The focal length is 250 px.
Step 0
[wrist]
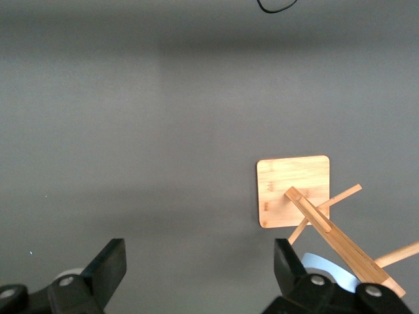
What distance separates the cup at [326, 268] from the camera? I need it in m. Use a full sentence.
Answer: The camera sees the cup at [326, 268] at a depth of 0.327 m.
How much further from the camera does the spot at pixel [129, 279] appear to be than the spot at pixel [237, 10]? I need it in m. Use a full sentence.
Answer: How much farther the spot at pixel [129, 279] is than the spot at pixel [237, 10] from the camera: 0.097 m.
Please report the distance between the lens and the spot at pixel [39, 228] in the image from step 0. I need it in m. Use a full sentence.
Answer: In camera coordinates, the spot at pixel [39, 228] in the image from step 0 has a depth of 0.601 m.
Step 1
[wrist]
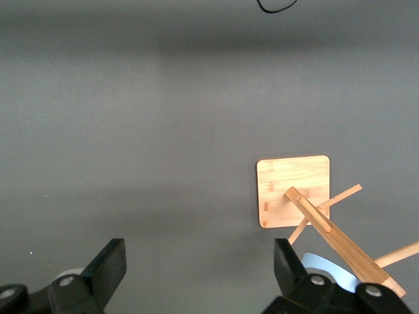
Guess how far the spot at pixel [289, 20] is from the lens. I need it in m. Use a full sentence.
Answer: The range from the camera to the spot at pixel [289, 20] is 0.525 m.
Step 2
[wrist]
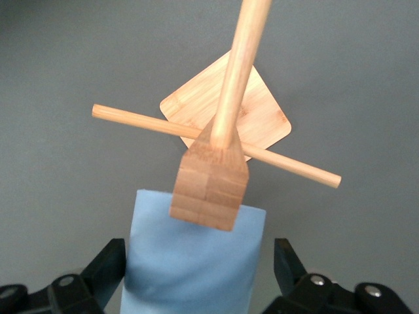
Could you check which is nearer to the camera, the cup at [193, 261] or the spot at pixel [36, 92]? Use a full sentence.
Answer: Measured from the camera, the closer of the cup at [193, 261] and the spot at pixel [36, 92] is the cup at [193, 261].
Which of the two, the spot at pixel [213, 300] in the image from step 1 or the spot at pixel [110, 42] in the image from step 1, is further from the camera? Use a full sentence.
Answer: Of the spot at pixel [213, 300] in the image from step 1 and the spot at pixel [110, 42] in the image from step 1, the more distant from the viewpoint is the spot at pixel [213, 300] in the image from step 1.
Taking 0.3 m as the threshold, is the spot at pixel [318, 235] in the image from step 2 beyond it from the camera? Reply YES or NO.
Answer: YES
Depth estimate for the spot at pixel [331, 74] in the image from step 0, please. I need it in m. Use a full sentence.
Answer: Relative to the camera, the spot at pixel [331, 74] in the image from step 0 sits at a depth of 0.541 m.
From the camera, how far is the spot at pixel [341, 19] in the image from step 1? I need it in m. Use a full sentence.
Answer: The distance from the camera to the spot at pixel [341, 19] in the image from step 1 is 0.524 m.
